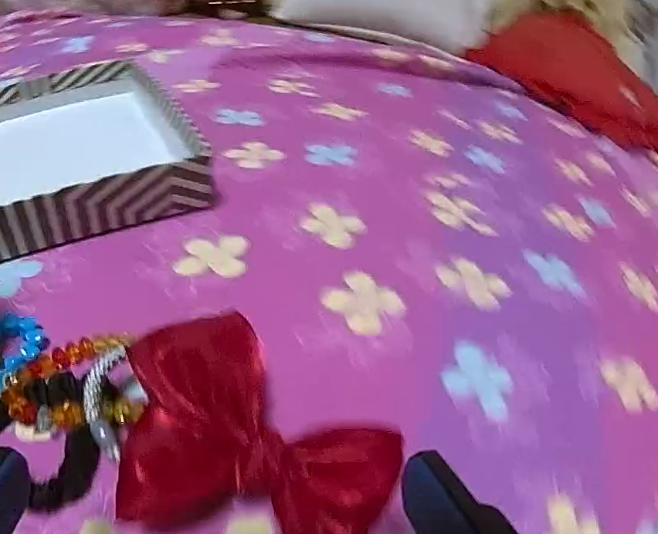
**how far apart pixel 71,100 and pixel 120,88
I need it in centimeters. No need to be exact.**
Approximately 5 centimeters.

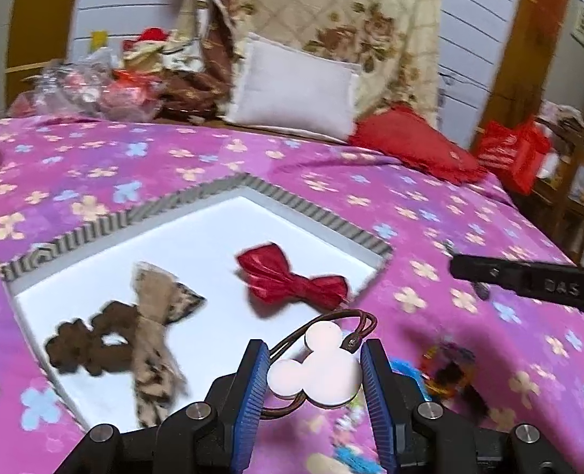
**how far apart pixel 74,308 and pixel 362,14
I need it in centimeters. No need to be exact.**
Approximately 119 centimeters.

